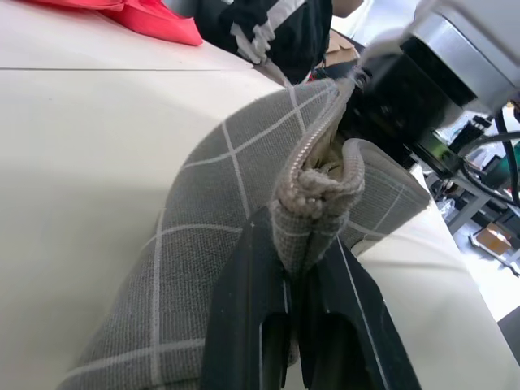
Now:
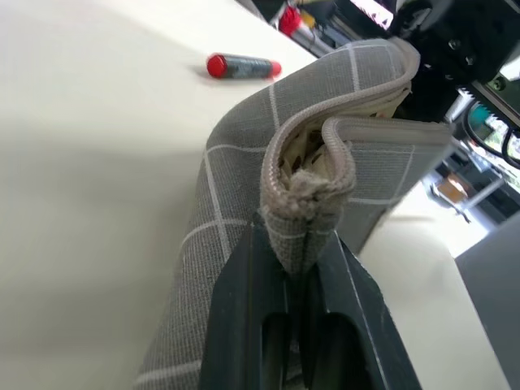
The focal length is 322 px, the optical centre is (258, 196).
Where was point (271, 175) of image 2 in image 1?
moved
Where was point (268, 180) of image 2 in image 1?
moved
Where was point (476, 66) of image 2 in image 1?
moved
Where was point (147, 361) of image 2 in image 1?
on the gripper
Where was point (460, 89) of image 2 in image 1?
moved
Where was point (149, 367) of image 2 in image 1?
on the gripper
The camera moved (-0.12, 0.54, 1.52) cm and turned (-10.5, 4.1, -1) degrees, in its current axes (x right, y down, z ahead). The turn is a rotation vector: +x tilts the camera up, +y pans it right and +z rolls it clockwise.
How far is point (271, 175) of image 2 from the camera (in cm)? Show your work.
Match in image 1: it moved, so can't triangulate
Estimated depth: about 6.4 cm
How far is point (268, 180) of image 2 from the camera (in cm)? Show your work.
Match in image 1: it moved, so can't triangulate
Estimated depth: about 6.3 cm
